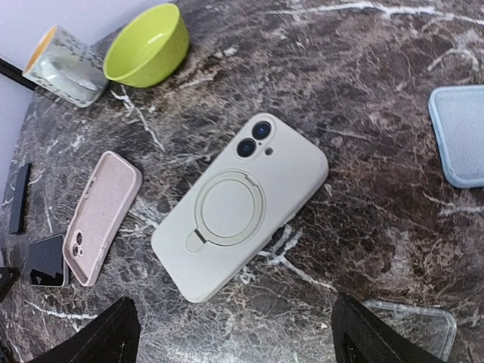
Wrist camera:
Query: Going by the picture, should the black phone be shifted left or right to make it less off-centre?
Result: right
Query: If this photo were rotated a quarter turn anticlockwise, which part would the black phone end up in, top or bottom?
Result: bottom
